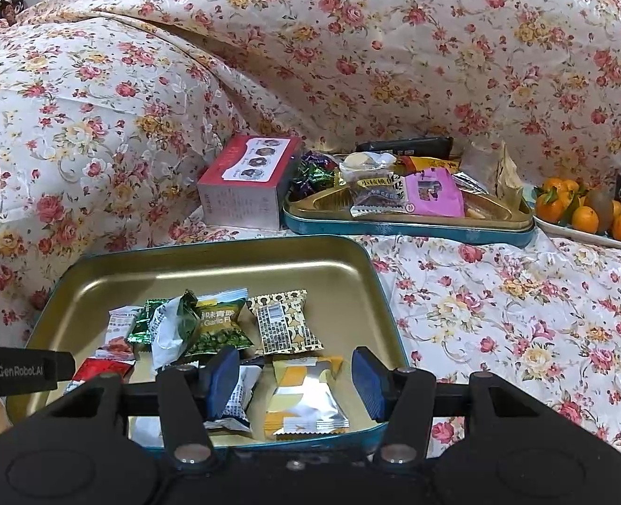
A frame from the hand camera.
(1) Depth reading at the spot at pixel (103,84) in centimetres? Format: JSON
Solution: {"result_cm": 32.0}
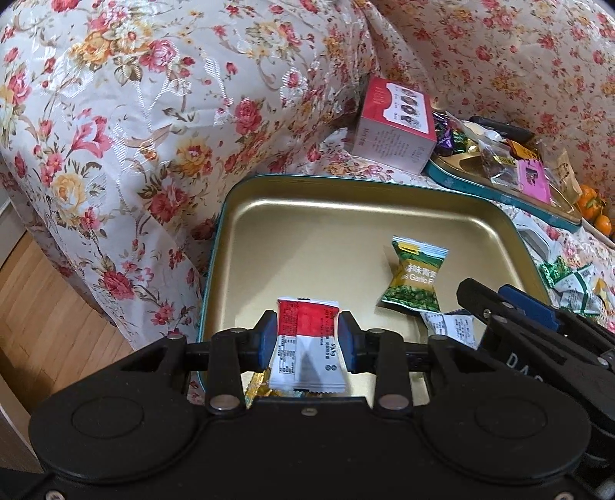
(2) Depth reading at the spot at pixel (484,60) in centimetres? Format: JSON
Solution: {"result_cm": 31.1}
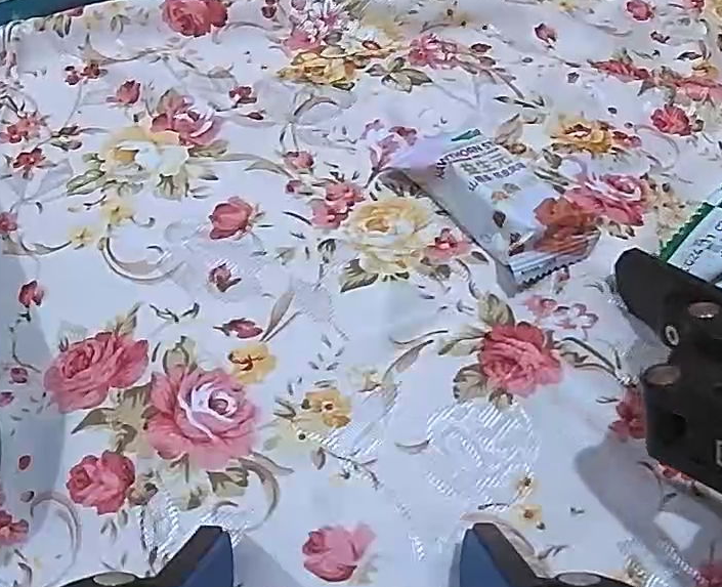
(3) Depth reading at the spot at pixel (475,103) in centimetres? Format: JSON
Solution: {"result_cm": 26.7}
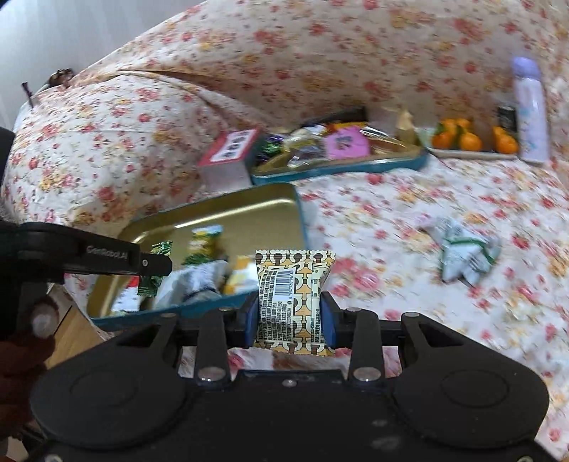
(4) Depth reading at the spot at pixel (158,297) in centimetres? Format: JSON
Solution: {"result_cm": 27.3}
